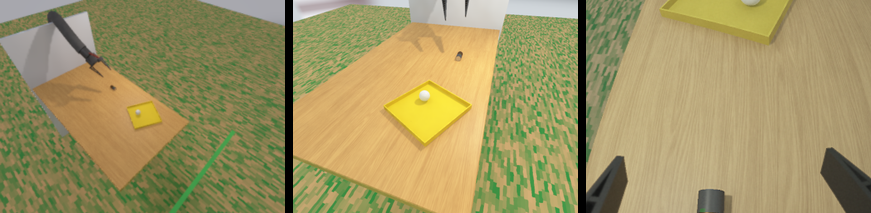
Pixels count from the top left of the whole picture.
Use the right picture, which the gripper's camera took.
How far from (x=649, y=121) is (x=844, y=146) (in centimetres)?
23.3

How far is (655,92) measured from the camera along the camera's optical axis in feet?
1.116

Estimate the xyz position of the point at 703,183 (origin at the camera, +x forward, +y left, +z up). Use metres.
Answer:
(0.271, 0.024, -0.082)

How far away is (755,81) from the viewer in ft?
1.093

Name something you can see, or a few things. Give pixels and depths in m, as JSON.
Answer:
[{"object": "tray", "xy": [725, 2], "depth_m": 0.422}]

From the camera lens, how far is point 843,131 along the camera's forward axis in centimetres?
28.4

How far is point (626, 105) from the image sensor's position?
334 mm

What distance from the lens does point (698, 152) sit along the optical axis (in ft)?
0.954

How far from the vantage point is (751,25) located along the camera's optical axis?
38.5 cm

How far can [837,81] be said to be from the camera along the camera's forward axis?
319mm

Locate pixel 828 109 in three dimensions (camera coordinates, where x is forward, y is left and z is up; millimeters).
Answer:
(301, -121, -6)

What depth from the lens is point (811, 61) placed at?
0.340 m
